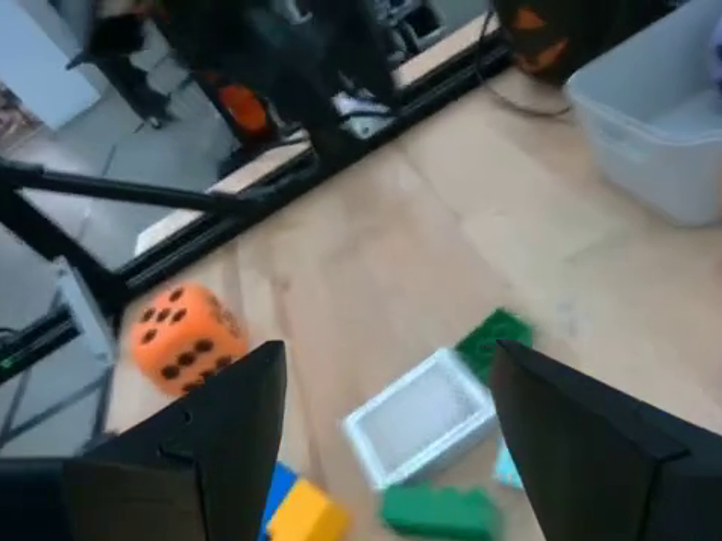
How much reach is still needed along the approach axis to get level with the orange die at pixel (182, 334), in cm? A rough figure will do. -> 28
How far left/right must the TCP travel to sit in line with the orange die at pixel (182, 334), in cm? A rough figure will do. Positive means right. -> -15
